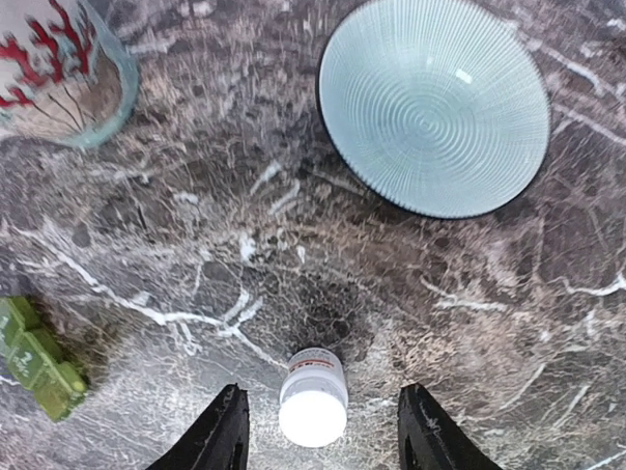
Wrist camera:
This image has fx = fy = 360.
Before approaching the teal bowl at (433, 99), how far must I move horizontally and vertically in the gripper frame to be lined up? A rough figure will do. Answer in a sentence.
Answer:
The in-plane displacement from the gripper axis to the teal bowl at (433, 99) amounts to 0.06 m right and 0.07 m up.
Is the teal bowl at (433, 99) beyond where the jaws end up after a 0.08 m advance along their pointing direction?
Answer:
yes
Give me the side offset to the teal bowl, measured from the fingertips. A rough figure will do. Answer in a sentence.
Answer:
The left-right offset of the teal bowl with respect to the end effector is 0.06 m right.
